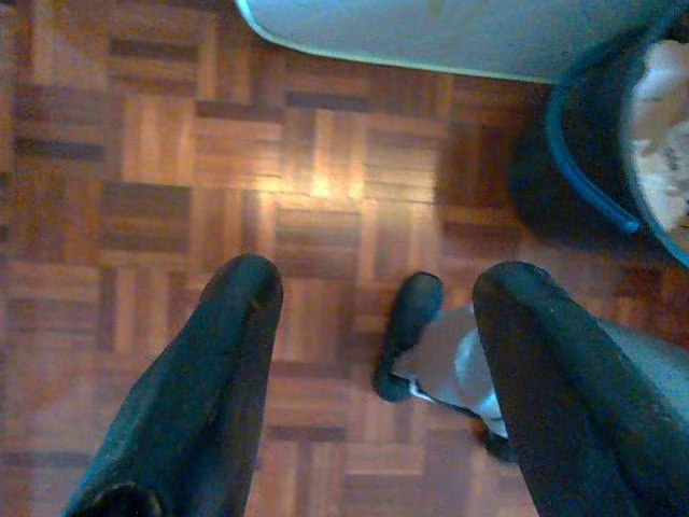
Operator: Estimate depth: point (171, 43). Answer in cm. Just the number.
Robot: 59.4
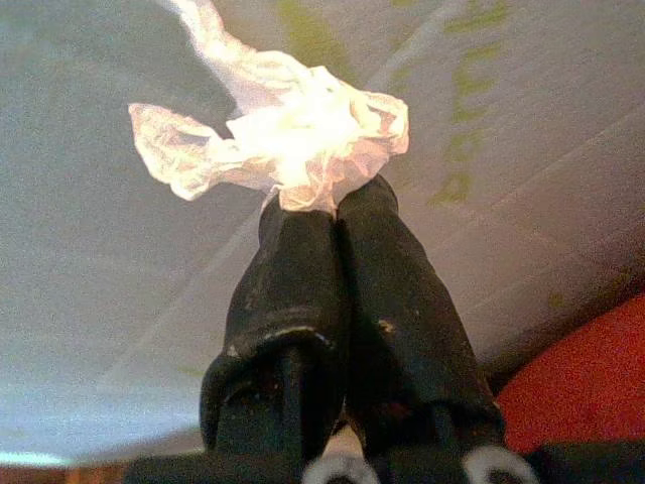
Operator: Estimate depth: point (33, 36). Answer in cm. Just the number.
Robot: 10.3
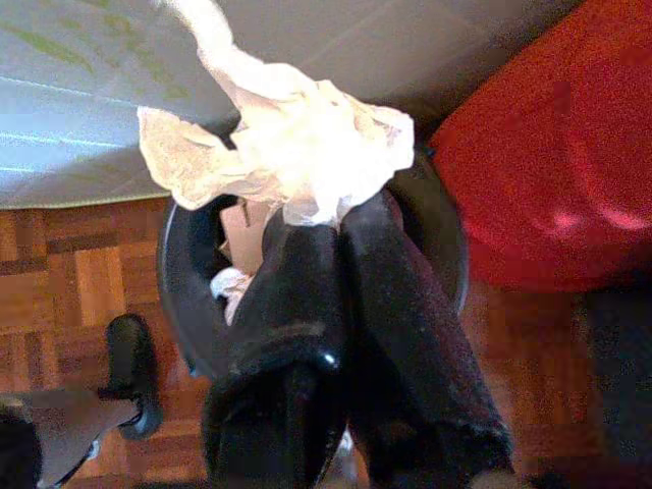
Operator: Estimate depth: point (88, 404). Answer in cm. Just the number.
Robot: 46.4
